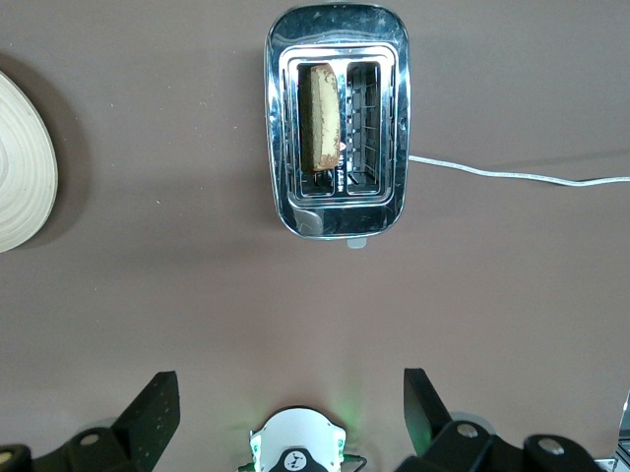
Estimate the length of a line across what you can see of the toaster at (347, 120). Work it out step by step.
True span ≈ 15.3 cm
Endpoints: (266, 122), (409, 119)
Span in pixels = sqrt((409 - 266)^2 + (122 - 119)^2) = 143 px
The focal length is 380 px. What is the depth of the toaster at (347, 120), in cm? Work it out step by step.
Distance from the camera = focal length * true span / span in pixels = 380 * 15.3 / 143 = 40.7 cm
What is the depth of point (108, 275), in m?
0.636
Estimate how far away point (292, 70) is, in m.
0.388
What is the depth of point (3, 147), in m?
0.535
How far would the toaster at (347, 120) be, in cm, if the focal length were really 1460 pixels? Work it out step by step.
Distance from the camera = focal length * true span / span in pixels = 1460 * 15.3 / 143 = 156.2 cm
